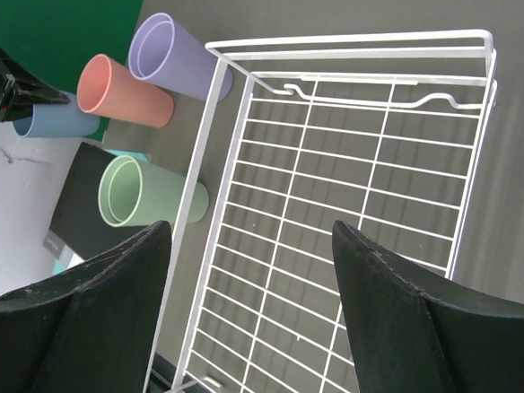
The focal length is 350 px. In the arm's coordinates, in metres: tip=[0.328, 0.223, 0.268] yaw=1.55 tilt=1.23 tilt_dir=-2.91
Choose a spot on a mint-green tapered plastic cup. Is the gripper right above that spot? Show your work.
Mint-green tapered plastic cup: pixel (149, 205)
Spot straight below the gripper: (398, 257)
Gap right in the image ~ -0.248 m
Gap up in the image ~ 0.062 m
Image right, in the arm's axes = (cos(yaw), sin(yaw)) = (cos(1.55), sin(1.55)) = (0.021, 1.000)
Image up, in the arm's axes = (-sin(yaw), cos(yaw)) = (-1.000, 0.021)
Move = gap right * image right + gap up * image up = -0.248 * (0.021, 1.000) + 0.062 * (-1.000, 0.021) = (-0.067, -0.247) m
Goal = tip + move = (0.328, 0.223) + (-0.067, -0.247) = (0.261, -0.024) m
Length of the move = sqrt((-0.067)**2 + (-0.247)**2) = 0.256 m
Lined up (within 0.02 m)? 0.256 >= 0.02, so no
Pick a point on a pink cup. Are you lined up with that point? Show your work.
Pink cup: pixel (109, 92)
Spot straight below the gripper: (398, 257)
Gap right in the image ~ -0.328 m
Gap up in the image ~ 0.224 m
Image right, in the arm's axes = (cos(yaw), sin(yaw)) = (cos(1.55), sin(1.55)) = (0.021, 1.000)
Image up, in the arm's axes = (-sin(yaw), cos(yaw)) = (-1.000, 0.021)
Move = gap right * image right + gap up * image up = -0.328 * (0.021, 1.000) + 0.224 * (-1.000, 0.021) = (-0.231, -0.323) m
Goal = tip + move = (0.328, 0.223) + (-0.231, -0.323) = (0.097, -0.100) m
Length of the move = sqrt((-0.231)**2 + (-0.323)**2) = 0.397 m
Lined up (within 0.02 m)? 0.397 >= 0.02, so no
